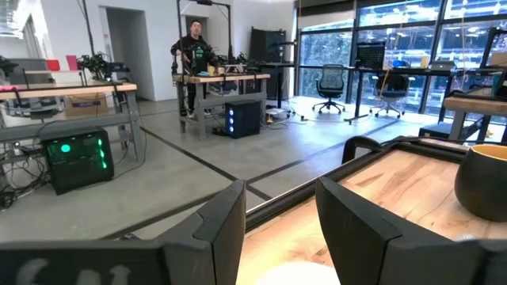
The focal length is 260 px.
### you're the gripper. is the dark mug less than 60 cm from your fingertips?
Yes.

